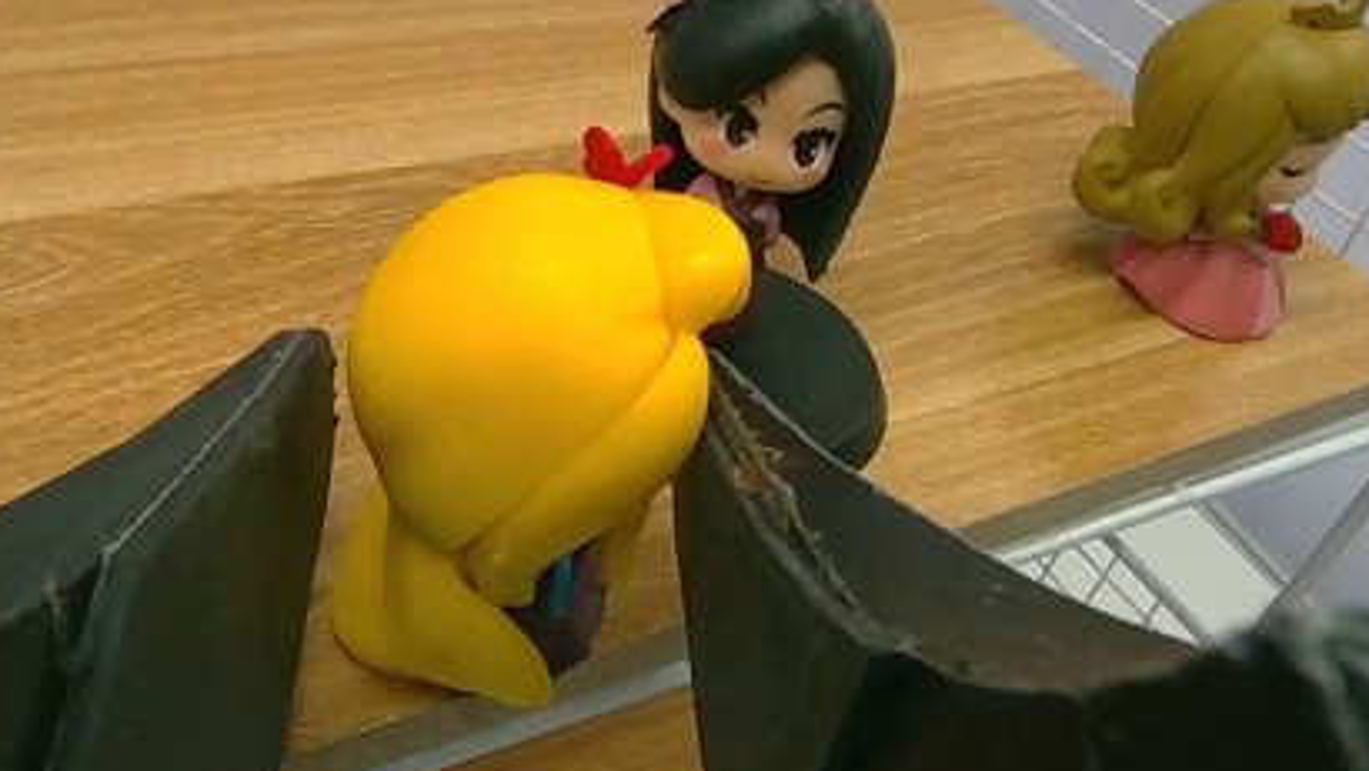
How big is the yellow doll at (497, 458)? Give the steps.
Real span ~ 5.5 cm
Endpoints: (420, 680), (594, 182)
Span in pixels = sqrt((594 - 420)**2 + (680 - 182)**2) = 528 px
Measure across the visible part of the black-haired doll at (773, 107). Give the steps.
Real span ~ 3.3 cm
Endpoints: (652, 67), (884, 144)
Span in pixels = sqrt((884 - 652)**2 + (144 - 67)**2) = 244 px
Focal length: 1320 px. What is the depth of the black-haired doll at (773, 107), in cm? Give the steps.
Depth = focal length * real span / span in pixels = 1320 * 3.3 / 244 = 17.9 cm
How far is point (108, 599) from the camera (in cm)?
7.9
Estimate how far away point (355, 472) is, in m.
0.164
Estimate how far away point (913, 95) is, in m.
0.269
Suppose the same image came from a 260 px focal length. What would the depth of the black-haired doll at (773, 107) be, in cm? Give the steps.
Depth = focal length * real span / span in pixels = 260 * 3.3 / 244 = 3.5 cm
